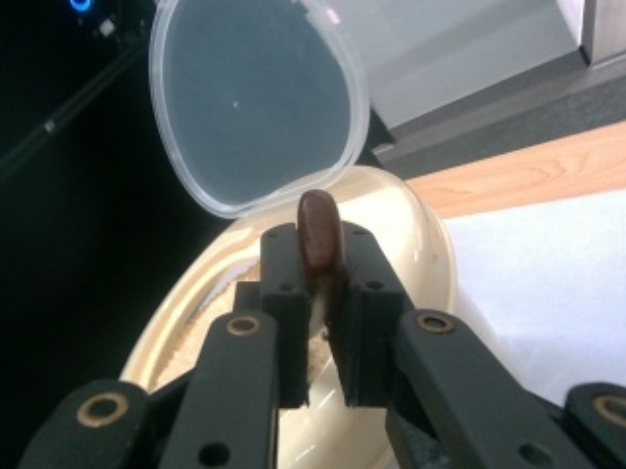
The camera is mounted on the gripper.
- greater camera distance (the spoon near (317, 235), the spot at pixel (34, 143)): the spot at pixel (34, 143)
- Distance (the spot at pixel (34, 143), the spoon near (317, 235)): 1279 millimeters
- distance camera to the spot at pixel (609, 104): 1442 millimeters
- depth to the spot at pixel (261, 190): 254 millimeters
